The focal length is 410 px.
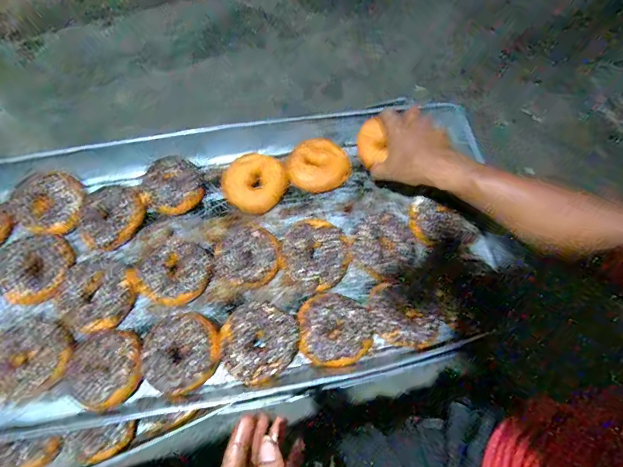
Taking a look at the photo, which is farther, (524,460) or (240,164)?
(240,164)

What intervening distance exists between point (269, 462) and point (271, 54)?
1.06 metres

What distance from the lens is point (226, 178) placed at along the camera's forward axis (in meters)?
0.63

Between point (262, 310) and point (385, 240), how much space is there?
8.04 inches

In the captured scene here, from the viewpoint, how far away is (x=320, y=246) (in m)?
0.58

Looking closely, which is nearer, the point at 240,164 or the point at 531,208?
the point at 531,208

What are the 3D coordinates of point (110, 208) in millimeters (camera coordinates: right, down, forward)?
(-296, -37, 604)

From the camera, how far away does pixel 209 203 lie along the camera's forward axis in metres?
0.64

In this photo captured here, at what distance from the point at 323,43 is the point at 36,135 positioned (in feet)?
2.75

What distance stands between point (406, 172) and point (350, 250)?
5.20 inches

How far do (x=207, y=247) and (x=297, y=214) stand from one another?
144mm

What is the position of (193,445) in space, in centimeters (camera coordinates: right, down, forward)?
(-18.4, 33.1, 63.8)

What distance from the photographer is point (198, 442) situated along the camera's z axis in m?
0.64

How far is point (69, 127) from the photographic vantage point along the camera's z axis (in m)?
1.18

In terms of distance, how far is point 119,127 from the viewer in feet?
4.02

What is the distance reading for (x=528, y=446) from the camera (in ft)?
1.36

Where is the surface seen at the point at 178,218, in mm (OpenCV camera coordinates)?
(-204, -23, 629)

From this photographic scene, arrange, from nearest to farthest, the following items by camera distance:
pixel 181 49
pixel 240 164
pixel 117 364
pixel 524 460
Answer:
pixel 524 460 → pixel 117 364 → pixel 240 164 → pixel 181 49

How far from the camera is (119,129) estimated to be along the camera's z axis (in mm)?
1227

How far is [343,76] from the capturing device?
111.4 cm

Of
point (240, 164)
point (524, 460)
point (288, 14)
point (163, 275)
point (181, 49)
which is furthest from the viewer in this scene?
point (181, 49)

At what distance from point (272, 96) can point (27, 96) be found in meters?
0.66

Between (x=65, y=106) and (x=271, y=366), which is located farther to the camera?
(x=65, y=106)
